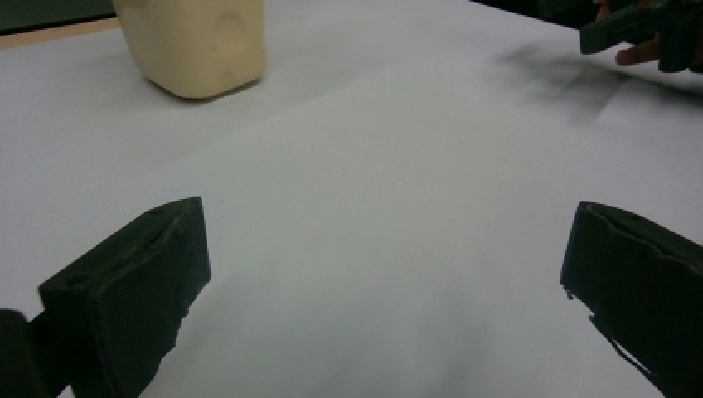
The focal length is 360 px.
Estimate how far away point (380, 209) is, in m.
0.203
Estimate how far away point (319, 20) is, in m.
0.430
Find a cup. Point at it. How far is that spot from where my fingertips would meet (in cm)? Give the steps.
Where the fingertips would meet: pixel (383, 205), depth ≈ 11.2 cm
Cup: pixel (194, 42), depth ≈ 23.7 cm
Forward = object depth - fingertip depth = 23.7 - 11.2 = 12.5 cm
Right of the fingertips ≈ -11.4 cm
Down from the fingertips ≈ -10.6 cm
Straight-line distance = √(forward² + right² + down²) = √(12.5² + (-11.4)² + (-10.6)²) = 20.0 cm
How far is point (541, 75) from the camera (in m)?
0.359
